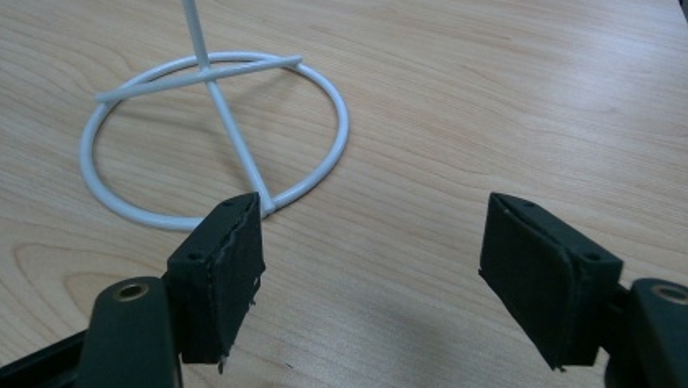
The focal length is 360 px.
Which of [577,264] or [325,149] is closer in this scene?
[577,264]

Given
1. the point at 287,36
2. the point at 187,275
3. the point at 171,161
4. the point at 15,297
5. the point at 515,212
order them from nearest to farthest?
the point at 187,275 < the point at 515,212 < the point at 15,297 < the point at 171,161 < the point at 287,36

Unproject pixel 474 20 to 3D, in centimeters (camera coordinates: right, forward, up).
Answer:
(10.5, 28.5, 14.0)

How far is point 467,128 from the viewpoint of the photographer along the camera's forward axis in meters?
0.199

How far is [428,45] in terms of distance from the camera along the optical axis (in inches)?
10.09

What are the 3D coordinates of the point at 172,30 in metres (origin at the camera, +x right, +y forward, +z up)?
(-0.123, 0.253, 0.118)

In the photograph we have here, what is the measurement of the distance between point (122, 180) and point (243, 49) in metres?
0.125

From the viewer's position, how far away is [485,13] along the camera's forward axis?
0.962 ft

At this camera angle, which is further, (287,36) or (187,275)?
(287,36)

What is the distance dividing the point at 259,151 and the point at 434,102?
0.107 meters

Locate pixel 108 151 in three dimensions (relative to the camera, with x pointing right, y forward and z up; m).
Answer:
(-0.117, 0.175, 0.021)

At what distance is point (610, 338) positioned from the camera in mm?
66

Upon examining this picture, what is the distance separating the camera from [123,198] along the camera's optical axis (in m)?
0.158

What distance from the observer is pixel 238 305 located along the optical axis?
77 mm

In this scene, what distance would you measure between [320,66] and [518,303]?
19.2cm

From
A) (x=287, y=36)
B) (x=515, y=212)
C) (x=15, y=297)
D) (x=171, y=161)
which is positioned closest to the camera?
(x=515, y=212)

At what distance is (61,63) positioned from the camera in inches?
8.73

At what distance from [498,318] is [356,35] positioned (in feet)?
0.697

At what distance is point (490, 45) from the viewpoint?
261mm

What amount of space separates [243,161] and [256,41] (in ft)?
0.424

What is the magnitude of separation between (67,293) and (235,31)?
0.200m

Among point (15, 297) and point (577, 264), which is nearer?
point (577, 264)

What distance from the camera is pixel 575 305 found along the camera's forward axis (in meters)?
0.067
